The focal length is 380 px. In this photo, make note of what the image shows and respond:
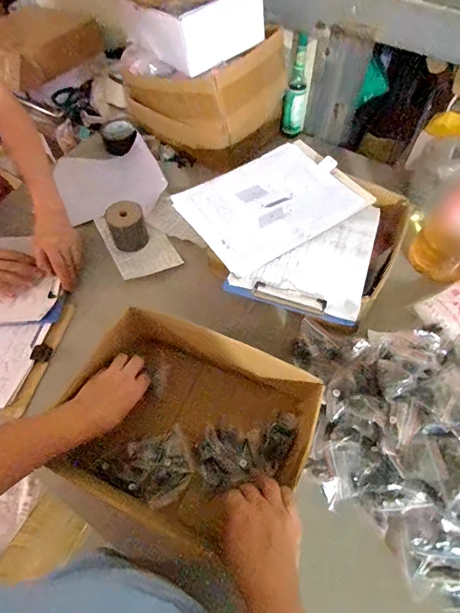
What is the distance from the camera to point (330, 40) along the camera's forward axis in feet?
2.843

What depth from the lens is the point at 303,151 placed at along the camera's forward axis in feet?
2.685

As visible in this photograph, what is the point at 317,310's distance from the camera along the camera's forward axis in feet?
1.932

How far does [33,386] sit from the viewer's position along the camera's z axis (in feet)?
2.193

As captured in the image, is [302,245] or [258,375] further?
[302,245]

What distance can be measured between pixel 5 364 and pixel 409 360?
2.244 ft

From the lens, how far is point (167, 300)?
0.778 m

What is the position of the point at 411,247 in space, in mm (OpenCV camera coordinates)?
(378, -124, 791)

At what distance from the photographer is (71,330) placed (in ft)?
2.397

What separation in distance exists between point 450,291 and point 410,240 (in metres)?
0.131

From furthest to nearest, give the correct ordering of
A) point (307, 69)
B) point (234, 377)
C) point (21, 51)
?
point (21, 51)
point (307, 69)
point (234, 377)

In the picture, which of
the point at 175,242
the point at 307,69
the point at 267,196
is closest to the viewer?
the point at 267,196

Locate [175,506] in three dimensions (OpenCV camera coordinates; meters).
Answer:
(-0.078, 0.285, 0.543)

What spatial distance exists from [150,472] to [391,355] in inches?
16.10

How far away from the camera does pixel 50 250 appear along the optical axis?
759 millimetres

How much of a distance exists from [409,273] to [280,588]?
0.637 metres

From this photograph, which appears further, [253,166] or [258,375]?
[253,166]

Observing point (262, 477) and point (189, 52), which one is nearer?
point (262, 477)

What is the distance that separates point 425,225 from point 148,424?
0.635 meters

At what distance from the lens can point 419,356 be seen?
565mm

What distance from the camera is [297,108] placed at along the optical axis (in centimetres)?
100.0

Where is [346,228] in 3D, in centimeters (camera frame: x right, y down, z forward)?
(21.8, -14.6, 71.1)

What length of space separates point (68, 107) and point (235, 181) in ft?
2.613
